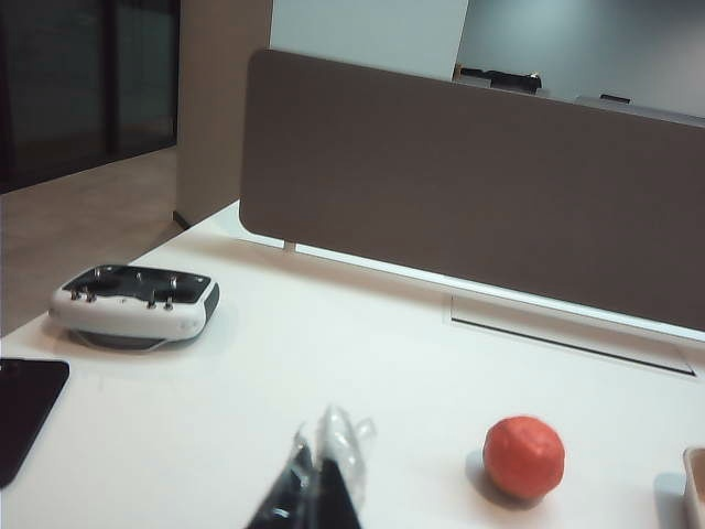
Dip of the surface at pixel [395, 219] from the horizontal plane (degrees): 85 deg
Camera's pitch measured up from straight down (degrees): 67 deg
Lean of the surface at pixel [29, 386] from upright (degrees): 89 deg
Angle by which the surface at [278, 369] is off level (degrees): 0 deg
